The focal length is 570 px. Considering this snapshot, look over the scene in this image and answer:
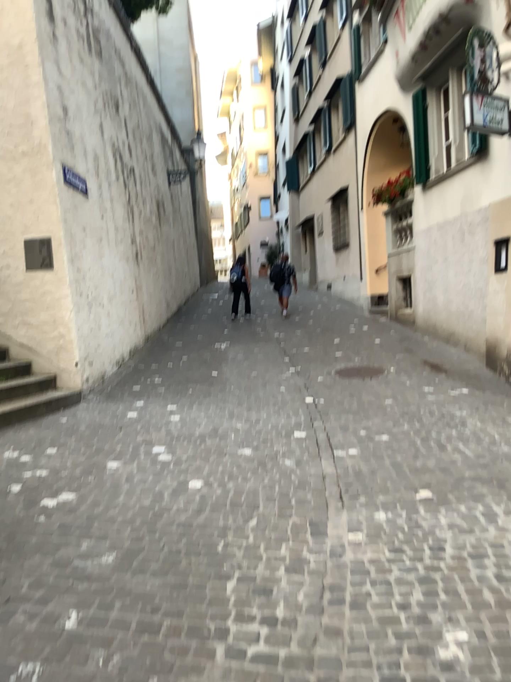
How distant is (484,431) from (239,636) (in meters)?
2.99

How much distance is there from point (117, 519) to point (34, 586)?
0.68 m

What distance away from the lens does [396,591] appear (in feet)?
7.66

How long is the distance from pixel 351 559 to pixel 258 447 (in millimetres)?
1815

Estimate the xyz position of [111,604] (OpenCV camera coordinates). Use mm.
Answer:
(-580, 1102, 2301)

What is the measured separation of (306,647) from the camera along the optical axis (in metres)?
2.02

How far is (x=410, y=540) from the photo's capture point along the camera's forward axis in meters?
2.76

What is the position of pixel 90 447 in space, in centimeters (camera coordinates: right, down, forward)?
(-125, 87, 431)

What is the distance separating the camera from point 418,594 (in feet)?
7.57

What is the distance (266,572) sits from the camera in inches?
99.9

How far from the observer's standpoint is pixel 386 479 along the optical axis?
362cm

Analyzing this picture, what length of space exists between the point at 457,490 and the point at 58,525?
7.46 ft

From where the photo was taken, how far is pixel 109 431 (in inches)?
187

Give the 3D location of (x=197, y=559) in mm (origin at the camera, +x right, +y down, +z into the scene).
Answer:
(-270, 1061, 2660)

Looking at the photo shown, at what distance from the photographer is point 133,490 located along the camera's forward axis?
3.49 m

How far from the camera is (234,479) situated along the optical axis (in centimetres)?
369
